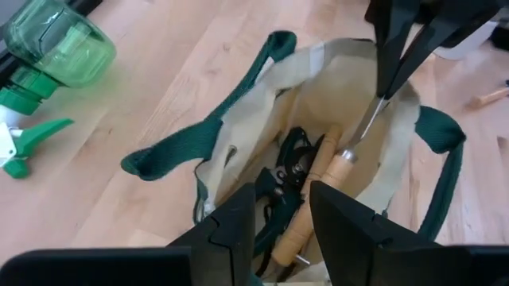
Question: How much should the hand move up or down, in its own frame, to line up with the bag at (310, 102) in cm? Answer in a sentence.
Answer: Aligning the fingers with the bag, as seen in the wrist camera, takes a vertical move of 0.6 cm up.

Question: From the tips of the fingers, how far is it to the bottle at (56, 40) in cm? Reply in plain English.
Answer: Straight-line range from the fingertips to the bottle at (56, 40): 28.1 cm.

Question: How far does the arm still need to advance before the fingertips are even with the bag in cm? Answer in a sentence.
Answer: The axial distance from the jaws to the bag is 17.0 cm.

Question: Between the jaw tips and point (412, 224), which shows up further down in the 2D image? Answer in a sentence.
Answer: Point (412, 224) is further down in the 2D image.

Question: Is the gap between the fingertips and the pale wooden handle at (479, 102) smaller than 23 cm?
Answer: no

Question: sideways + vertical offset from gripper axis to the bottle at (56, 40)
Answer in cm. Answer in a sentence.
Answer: Aligning the claw with the bottle at (56, 40) in the gripper's frame takes 20.9 cm left and 6.8 cm up.

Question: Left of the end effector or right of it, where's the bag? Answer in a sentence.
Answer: From the hand's current position, the bag is to the right.

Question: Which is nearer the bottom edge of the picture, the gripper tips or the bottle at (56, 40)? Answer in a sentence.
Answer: The gripper tips are nearer the bottom of the picture than the bottle at (56, 40).

